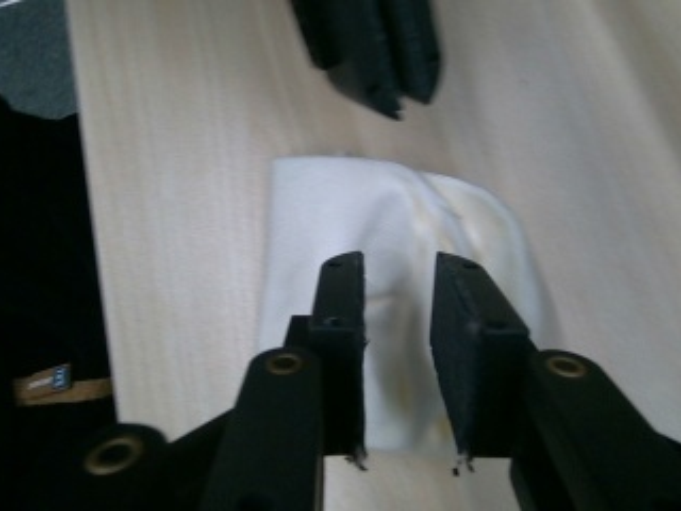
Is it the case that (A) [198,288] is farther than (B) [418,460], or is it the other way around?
(A) [198,288]

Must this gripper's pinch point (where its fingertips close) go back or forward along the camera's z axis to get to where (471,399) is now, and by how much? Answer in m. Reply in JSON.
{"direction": "back", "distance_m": 0.043}

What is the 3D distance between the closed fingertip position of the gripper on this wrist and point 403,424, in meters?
0.034

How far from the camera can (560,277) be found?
5.95 inches

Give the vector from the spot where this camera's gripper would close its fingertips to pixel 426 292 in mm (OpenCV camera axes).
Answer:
(9, 3, 1)

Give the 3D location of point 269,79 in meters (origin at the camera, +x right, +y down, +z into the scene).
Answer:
(-0.028, -0.069, 0.183)

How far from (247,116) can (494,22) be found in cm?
10.2

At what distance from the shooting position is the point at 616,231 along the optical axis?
15.2cm

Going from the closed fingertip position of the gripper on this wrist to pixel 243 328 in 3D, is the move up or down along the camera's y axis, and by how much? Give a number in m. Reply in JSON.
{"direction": "down", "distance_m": 0.019}

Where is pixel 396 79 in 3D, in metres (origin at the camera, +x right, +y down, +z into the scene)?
(0.015, -0.047, 0.122)

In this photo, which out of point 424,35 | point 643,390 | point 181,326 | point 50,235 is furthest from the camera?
point 50,235

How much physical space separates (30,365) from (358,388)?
0.854 ft

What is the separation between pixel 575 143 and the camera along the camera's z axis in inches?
6.31

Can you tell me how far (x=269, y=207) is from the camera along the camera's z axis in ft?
0.560

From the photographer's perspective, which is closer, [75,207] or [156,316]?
[156,316]

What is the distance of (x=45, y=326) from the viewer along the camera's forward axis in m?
0.258

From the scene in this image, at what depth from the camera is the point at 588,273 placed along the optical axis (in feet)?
0.493

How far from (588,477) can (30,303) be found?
0.953ft

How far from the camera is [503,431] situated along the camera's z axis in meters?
0.070

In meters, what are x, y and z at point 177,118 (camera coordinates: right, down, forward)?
(-0.064, -0.054, 0.185)

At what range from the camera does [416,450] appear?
145 millimetres

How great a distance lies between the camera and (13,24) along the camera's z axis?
1.058 meters

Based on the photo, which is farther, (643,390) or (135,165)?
(135,165)

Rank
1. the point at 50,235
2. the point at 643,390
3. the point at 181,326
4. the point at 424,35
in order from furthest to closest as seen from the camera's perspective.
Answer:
the point at 50,235 > the point at 181,326 > the point at 643,390 > the point at 424,35

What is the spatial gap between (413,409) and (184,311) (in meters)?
0.095

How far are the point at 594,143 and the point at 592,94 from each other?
1.9 centimetres

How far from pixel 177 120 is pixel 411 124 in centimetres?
9.2
